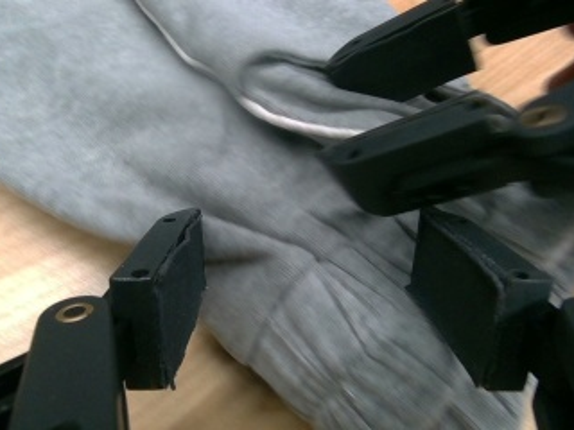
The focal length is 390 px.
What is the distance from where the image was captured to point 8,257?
11.6 centimetres

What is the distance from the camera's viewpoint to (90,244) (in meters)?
0.121

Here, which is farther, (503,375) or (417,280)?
(417,280)

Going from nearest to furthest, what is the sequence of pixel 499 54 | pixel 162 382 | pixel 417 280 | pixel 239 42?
pixel 162 382 → pixel 417 280 → pixel 239 42 → pixel 499 54

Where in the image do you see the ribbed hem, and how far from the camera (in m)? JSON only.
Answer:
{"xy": [339, 330], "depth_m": 0.088}

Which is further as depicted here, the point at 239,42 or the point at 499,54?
the point at 499,54

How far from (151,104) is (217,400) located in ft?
0.310

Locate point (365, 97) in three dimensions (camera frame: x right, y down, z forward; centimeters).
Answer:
(2.1, -3.3, 10.9)

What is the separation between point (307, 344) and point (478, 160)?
52mm

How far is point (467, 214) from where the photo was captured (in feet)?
0.345

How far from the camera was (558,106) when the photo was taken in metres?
0.074

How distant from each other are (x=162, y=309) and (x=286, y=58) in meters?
0.081

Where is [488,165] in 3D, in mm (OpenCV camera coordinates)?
(38, -9, 74)

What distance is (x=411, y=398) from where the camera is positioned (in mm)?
84

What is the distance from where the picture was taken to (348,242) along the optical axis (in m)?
0.100

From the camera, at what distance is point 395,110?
0.109 m

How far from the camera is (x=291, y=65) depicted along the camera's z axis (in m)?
0.114

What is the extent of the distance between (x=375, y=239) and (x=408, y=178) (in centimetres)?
2.5
